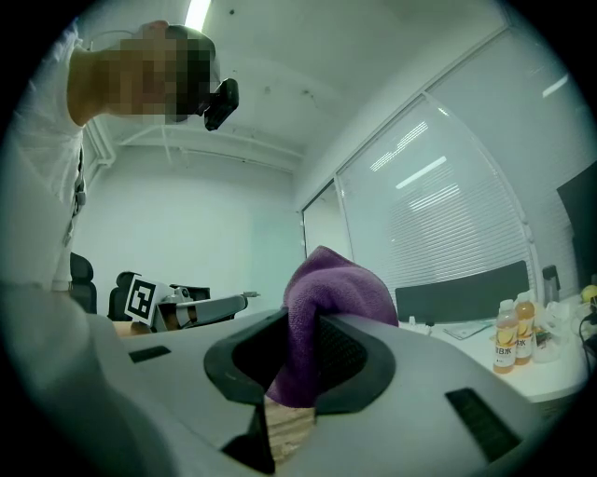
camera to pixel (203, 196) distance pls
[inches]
~73.8 inches.
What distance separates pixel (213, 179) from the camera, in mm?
~2007 millimeters.
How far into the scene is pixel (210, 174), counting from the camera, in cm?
~201.0 centimeters.
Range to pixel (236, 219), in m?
~1.966 meters.
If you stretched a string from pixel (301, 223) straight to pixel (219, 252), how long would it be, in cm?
~131.3 centimeters.
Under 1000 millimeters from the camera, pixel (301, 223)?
No.
